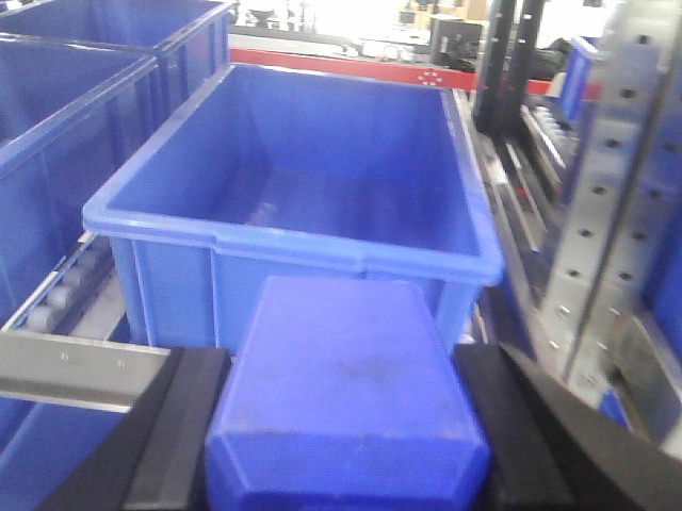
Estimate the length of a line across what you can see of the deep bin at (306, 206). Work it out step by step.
True size: about 36.8 cm
Edge pixels: (84, 209), (486, 205)
Apparent size = sqrt((486 - 84)^2 + (209 - 205)^2) = 402 px
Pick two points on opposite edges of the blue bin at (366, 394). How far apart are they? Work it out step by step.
True size: about 3.8 cm
Edge pixels: (223, 394), (465, 394)
Apparent size = 465 - 223 = 242 px
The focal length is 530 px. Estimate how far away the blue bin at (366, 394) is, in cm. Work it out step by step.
Distance = focal length * true size / apparent size = 530 * 3.8 / 242 = 8.3 cm
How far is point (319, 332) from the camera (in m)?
0.098
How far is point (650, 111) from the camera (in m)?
0.507
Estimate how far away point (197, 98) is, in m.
0.680
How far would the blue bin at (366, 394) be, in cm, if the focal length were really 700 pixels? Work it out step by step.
Distance = focal length * true size / apparent size = 700 * 3.8 / 242 = 11.0 cm
